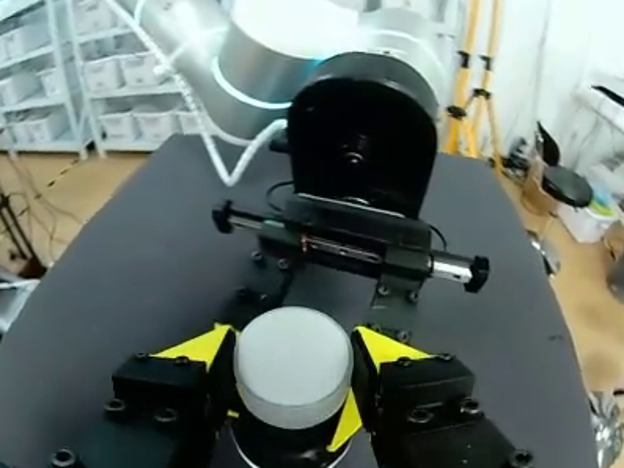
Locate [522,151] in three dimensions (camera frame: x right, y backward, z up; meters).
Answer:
(1.632, -2.121, 0.606)

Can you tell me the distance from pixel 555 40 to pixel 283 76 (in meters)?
2.424

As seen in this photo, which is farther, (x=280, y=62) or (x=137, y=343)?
(x=137, y=343)

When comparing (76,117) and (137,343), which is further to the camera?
(76,117)

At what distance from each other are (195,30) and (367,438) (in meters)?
0.447

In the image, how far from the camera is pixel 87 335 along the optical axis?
0.969ft

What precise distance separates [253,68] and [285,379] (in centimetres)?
25.4

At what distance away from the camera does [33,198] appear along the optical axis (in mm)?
1665

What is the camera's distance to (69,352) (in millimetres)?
275

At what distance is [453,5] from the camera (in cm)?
133.0

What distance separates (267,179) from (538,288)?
0.441m

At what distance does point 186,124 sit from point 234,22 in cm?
175.2

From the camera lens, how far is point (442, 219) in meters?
0.472

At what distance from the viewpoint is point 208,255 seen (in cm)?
40.2

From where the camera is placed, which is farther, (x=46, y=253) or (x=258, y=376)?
(x=46, y=253)

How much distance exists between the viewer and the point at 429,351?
1.019 ft

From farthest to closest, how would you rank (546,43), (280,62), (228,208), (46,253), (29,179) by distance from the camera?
(29,179)
(546,43)
(46,253)
(280,62)
(228,208)

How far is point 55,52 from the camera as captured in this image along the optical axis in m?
1.497

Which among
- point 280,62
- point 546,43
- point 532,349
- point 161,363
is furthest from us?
point 546,43

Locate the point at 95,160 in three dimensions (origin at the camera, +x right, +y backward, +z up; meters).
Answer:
(-1.602, -2.027, 0.523)

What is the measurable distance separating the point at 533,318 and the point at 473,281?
0.277 metres

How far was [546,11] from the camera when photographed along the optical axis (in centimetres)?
140.3

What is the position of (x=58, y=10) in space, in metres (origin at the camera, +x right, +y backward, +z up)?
(-1.704, -1.343, 1.494)
